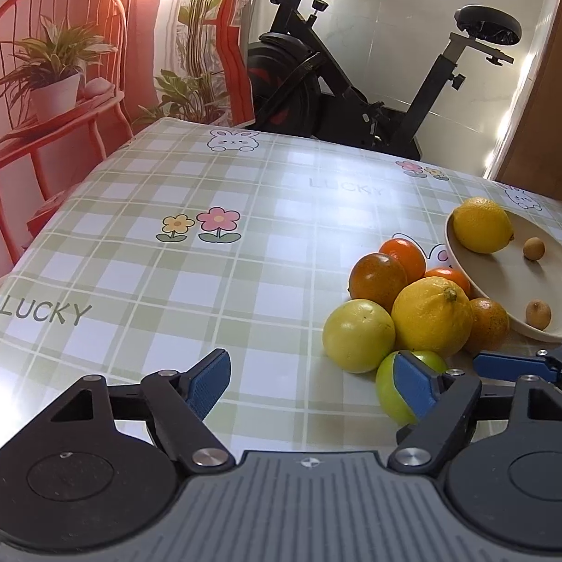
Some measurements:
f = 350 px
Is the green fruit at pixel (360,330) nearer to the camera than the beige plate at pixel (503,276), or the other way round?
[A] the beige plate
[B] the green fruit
B
